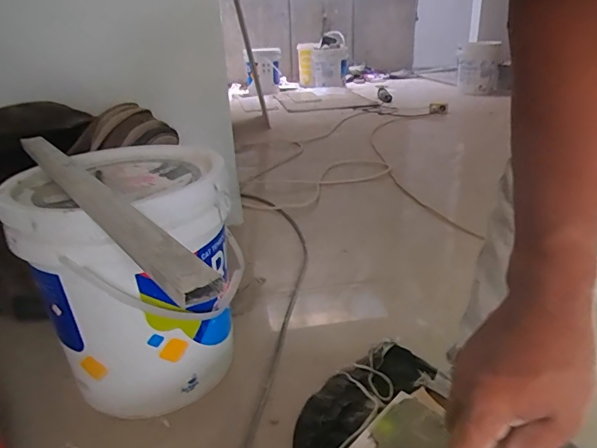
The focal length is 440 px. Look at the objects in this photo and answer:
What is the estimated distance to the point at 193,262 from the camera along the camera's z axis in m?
0.349

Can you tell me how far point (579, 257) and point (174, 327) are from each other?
49.7 cm

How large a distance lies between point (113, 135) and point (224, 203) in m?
0.300

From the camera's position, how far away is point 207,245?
613 mm

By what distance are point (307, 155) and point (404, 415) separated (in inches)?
68.07

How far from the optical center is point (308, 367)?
0.748 meters

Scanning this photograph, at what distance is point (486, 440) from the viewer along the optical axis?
0.273 meters

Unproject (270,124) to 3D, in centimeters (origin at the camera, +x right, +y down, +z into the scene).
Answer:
(-16.3, -57.5, 255.2)

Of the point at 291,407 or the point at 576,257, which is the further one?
the point at 291,407

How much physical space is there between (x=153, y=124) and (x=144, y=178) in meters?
0.240

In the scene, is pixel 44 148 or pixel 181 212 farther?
pixel 44 148

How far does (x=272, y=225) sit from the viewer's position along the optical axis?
126.5cm

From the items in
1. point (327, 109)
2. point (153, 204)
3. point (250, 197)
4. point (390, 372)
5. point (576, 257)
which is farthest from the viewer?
point (327, 109)

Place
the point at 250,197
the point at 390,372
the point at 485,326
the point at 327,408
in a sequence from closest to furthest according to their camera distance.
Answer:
the point at 485,326 → the point at 327,408 → the point at 390,372 → the point at 250,197

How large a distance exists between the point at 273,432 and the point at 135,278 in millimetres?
293

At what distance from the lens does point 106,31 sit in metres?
0.648

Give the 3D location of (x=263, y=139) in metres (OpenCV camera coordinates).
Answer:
(-0.184, -0.442, 2.303)

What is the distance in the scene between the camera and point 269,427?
633 millimetres

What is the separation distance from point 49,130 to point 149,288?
0.507 m

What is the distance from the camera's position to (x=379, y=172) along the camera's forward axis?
159.5 centimetres

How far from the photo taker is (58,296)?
0.572 metres

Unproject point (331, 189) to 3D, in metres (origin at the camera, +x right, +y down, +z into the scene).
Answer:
(0.110, -0.115, 1.468)

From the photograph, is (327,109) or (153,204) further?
(327,109)
